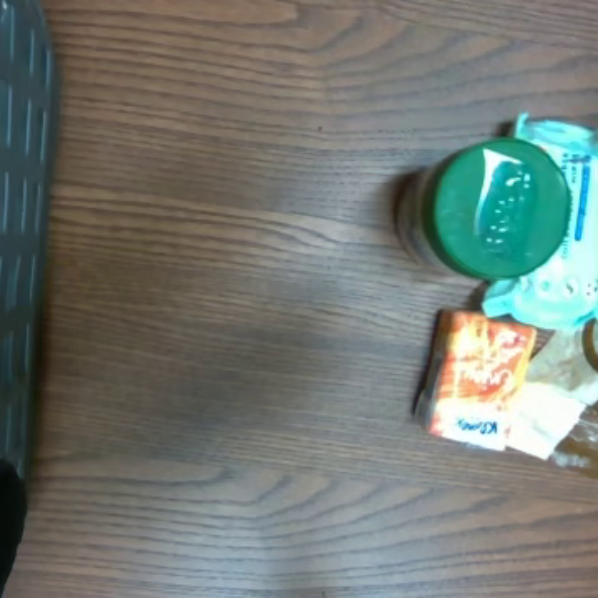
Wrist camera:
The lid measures 66 millimeters across.
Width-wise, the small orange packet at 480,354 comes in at 52 millimeters.
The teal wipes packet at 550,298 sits 305 millimeters from the camera.
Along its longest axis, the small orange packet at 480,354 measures 75 millimeters.
